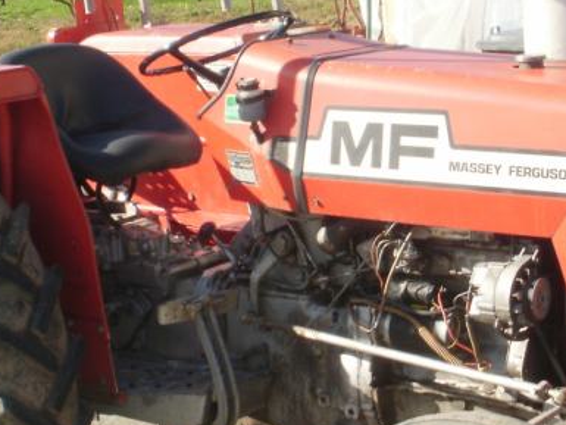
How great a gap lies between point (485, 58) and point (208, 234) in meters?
1.03

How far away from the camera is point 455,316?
3803mm

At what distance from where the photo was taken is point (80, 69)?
4.69 meters

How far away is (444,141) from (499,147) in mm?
157

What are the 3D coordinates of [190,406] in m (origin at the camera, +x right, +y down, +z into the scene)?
(-0.26, 0.54, 4.03)

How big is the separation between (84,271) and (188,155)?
1.89 feet

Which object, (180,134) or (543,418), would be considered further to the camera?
(180,134)

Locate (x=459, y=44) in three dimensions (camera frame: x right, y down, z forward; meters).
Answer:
(1.54, -1.46, 12.46)

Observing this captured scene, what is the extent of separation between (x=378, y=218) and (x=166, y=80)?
1517 mm

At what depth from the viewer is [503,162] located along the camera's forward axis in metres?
3.56

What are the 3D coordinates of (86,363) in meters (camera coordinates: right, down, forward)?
(-0.57, 0.44, 4.14)

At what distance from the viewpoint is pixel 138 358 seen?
14.3 ft

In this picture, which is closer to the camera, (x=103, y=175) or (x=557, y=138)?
(x=557, y=138)

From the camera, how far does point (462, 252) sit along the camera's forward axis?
378 centimetres

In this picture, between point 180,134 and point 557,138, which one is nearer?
point 557,138

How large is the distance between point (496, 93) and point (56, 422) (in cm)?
145

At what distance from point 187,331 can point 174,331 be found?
0.05m

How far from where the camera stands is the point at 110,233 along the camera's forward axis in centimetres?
442

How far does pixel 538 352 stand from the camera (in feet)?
12.2

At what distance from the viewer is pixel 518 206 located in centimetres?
354

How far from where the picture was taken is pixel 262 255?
4.17m
